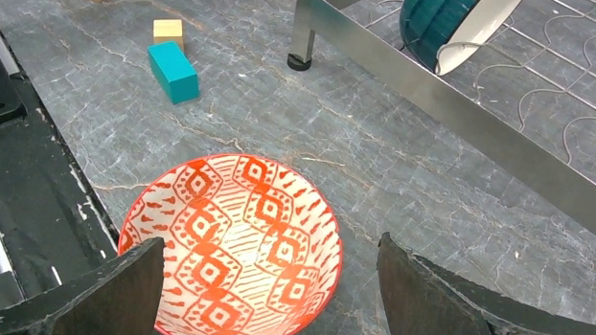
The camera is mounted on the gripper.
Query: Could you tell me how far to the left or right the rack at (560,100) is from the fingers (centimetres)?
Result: Roughly 28 cm to the right.
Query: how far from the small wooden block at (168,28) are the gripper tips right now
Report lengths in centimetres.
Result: 29 cm, roughly.
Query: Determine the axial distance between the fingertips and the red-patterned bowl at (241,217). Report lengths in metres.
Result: Roughly 0.08 m ahead of the tips.
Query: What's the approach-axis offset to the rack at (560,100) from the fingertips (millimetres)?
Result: Roughly 245 mm.
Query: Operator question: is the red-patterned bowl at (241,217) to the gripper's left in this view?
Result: Yes
